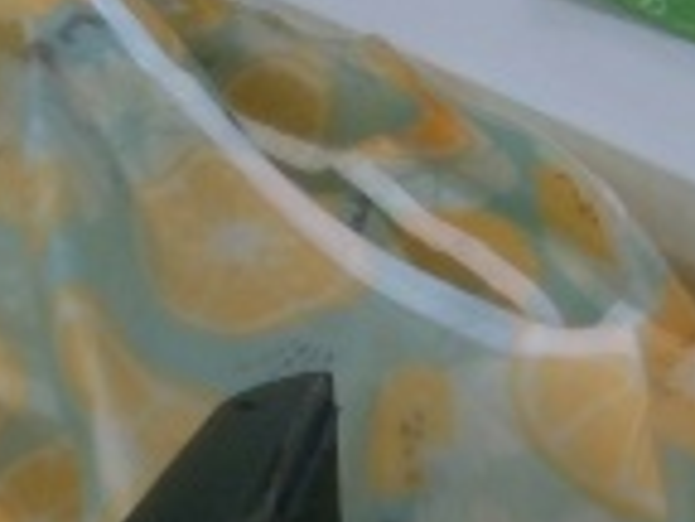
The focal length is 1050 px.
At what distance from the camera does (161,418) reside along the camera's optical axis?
0.611 feet

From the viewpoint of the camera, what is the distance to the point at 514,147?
235mm

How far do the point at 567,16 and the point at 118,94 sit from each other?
139mm

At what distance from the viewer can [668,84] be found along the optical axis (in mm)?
275

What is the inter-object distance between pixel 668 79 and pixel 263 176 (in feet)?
0.412

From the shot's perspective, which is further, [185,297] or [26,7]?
[26,7]

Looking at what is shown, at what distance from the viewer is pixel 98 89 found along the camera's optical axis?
226 mm

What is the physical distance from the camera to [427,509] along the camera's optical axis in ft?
0.562

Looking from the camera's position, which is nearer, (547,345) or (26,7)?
(547,345)

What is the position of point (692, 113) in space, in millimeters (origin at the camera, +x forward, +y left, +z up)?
(266, -89, 38)

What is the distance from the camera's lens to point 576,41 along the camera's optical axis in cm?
29.5

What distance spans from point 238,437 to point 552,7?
24.5 centimetres

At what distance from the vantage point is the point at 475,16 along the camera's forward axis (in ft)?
1.036

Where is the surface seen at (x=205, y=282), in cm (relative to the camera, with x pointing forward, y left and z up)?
(19.6, 2.5, -0.4)

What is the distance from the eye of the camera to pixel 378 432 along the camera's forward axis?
17.6 cm

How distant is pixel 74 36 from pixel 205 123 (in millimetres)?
40

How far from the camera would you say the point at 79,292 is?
0.198 metres

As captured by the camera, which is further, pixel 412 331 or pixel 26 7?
pixel 26 7

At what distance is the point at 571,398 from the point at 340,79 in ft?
0.352

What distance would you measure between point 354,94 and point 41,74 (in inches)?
2.63

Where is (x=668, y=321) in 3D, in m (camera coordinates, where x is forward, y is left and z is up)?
(0.204, -0.065, -0.012)
